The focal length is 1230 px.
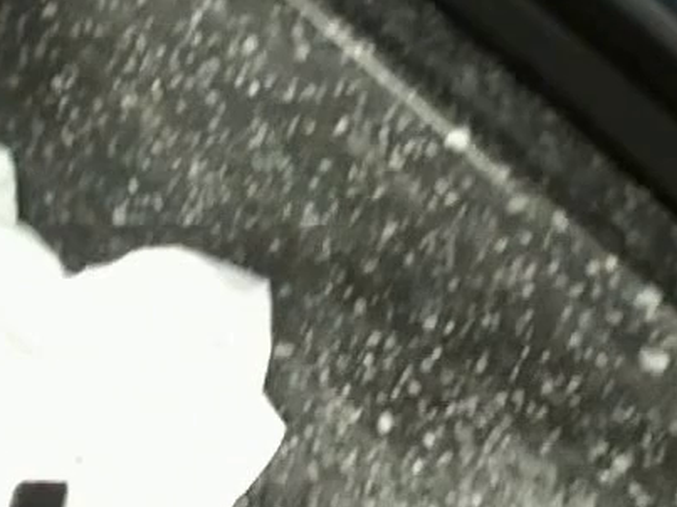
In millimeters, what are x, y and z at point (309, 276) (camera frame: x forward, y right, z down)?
(262, -7, 5)

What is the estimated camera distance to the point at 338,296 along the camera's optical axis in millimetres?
261

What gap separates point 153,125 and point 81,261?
0.144ft

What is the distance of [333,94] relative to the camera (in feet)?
0.800

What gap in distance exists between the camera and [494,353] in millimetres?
252

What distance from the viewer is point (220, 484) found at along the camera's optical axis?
0.898 feet

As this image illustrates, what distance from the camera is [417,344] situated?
25.8cm

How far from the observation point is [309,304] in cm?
26.5

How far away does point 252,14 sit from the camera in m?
0.244

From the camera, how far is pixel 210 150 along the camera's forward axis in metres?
0.260

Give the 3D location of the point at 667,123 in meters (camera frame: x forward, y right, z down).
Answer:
(0.409, 0.101, -0.040)

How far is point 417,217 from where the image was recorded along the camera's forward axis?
247mm

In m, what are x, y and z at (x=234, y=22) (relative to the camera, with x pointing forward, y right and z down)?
(0.246, -0.021, -0.045)
